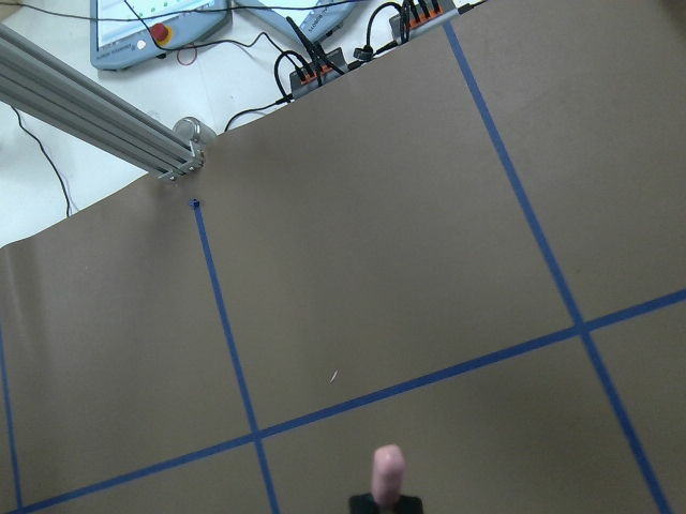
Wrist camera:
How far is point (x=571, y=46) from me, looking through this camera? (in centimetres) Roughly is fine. 56 centimetres
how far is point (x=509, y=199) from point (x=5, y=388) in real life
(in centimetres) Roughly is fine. 78 centimetres
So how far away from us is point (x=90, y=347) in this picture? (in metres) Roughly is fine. 0.71 metres
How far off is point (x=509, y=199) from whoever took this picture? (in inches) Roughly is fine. 22 inches
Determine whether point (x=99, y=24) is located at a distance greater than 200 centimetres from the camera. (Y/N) N
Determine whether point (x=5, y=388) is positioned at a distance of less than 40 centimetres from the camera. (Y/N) N
